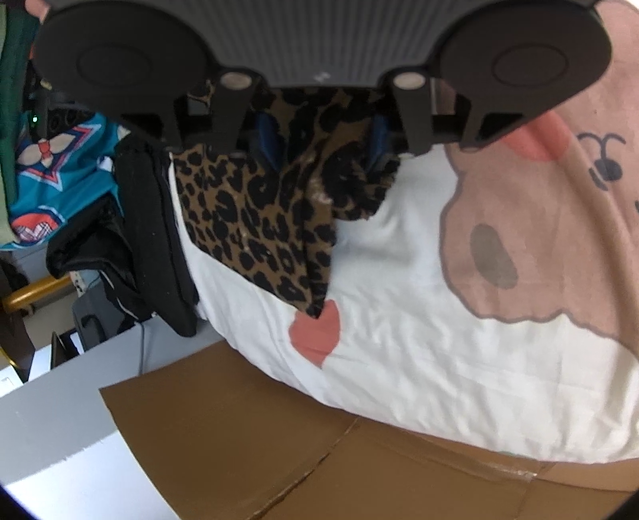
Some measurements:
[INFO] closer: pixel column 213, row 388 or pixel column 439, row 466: Pixel column 439, row 466
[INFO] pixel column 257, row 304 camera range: 29.1cm
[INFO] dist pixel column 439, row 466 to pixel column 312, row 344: 18.5cm
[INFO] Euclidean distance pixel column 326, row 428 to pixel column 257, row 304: 15.3cm
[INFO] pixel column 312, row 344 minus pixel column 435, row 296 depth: 9.2cm
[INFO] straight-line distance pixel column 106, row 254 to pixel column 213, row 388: 37.4cm
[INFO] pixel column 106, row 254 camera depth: 47.4cm
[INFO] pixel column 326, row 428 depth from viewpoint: 26.6cm
